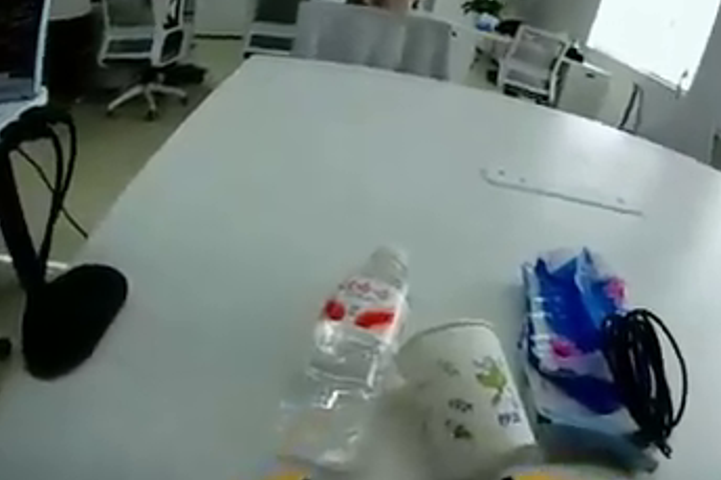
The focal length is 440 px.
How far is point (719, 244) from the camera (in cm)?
67.8
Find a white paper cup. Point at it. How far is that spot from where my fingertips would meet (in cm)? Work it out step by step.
Where the fingertips would meet: pixel (398, 459), depth: about 12.4 cm
White paper cup: pixel (457, 369), depth: about 23.6 cm
Forward = object depth - fingertip depth = 23.6 - 12.4 = 11.2 cm
Right of the fingertips: about 3.0 cm
Down from the fingertips: about -0.6 cm
Straight-line distance = sqrt(forward^2 + right^2 + down^2) = sqrt(11.2^2 + 3.0^2 + (-0.6)^2) = 11.6 cm
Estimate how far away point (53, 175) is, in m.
1.686
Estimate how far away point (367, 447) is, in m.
0.252
